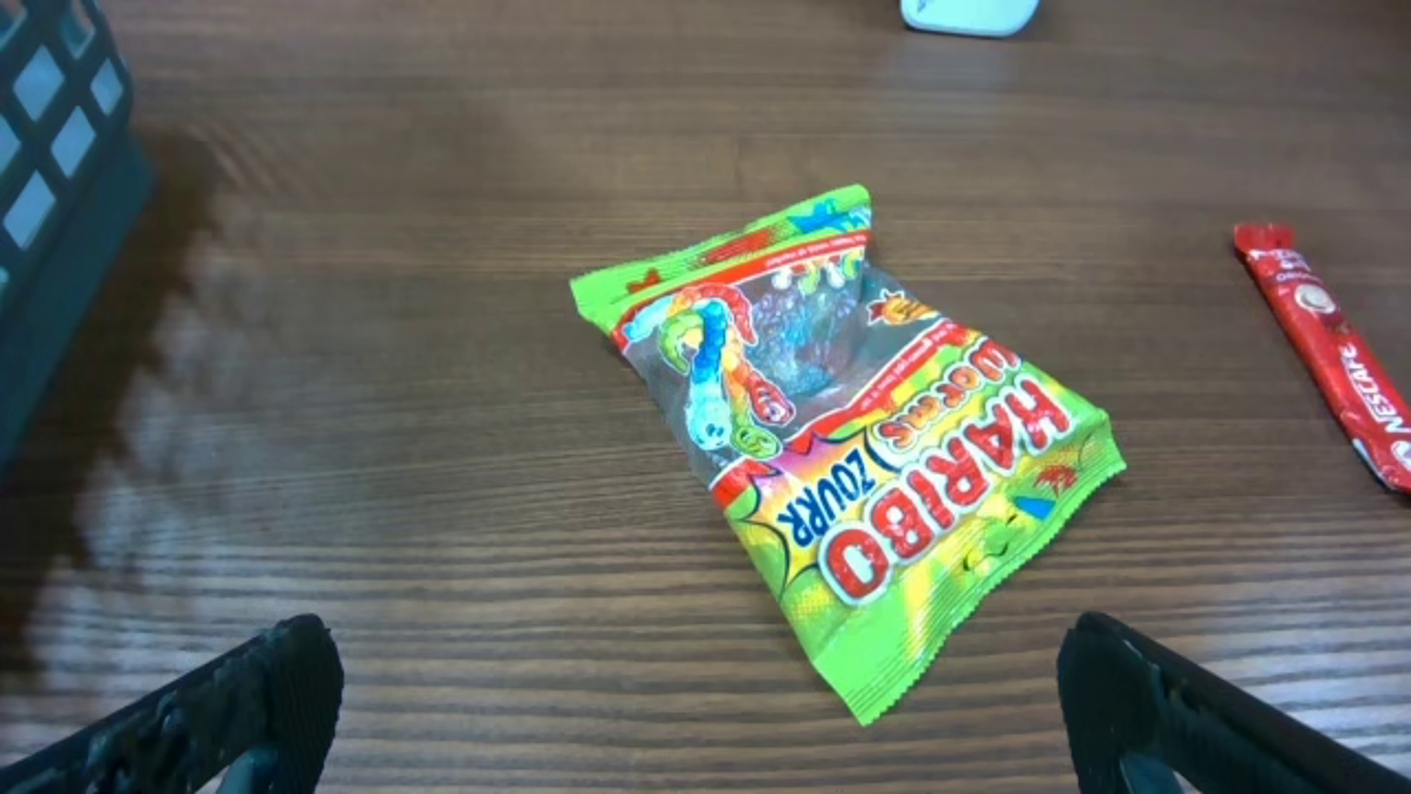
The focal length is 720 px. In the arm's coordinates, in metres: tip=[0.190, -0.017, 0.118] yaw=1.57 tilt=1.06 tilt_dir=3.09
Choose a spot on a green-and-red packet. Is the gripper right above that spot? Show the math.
Green-and-red packet: pixel (898, 455)
Where the gripper would land: (657, 777)
Error right in the picture ≈ 0.076 m
Error up in the picture ≈ 0.095 m
Picture right, in the arm's axes = (cos(yaw), sin(yaw)) = (cos(1.57), sin(1.57)) = (0.001, 1.000)
Picture up, in the arm's axes = (-sin(yaw), cos(yaw)) = (-1.000, 0.001)
Move = error right × picture right + error up × picture up = 0.076 × (0.001, 1.000) + 0.095 × (-1.000, 0.001) = (-0.095, 0.076) m
Target = tip + move = (0.190, -0.017) + (-0.095, 0.076) = (0.095, 0.059) m
Length of the move = √((-0.095)² + 0.076²) = 0.122 m
Lined up (within 0.02 m)? 0.122 ≥ 0.02, so no
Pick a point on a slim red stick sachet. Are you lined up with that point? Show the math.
Slim red stick sachet: pixel (1370, 406)
Where the gripper would land: (657, 777)
Error right in the picture ≈ 0.297 m
Error up in the picture ≈ 0.144 m
Picture right, in the arm's axes = (cos(yaw), sin(yaw)) = (cos(1.57), sin(1.57)) = (0.001, 1.000)
Picture up, in the arm's axes = (-sin(yaw), cos(yaw)) = (-1.000, 0.001)
Move = error right × picture right + error up × picture up = 0.297 × (0.001, 1.000) + 0.144 × (-1.000, 0.001) = (-0.144, 0.297) m
Target = tip + move = (0.190, -0.017) + (-0.144, 0.297) = (0.046, 0.280) m
Length of the move = √((-0.144)² + 0.297²) = 0.330 m
Lined up (within 0.02 m)? 0.330 ≥ 0.02, so no
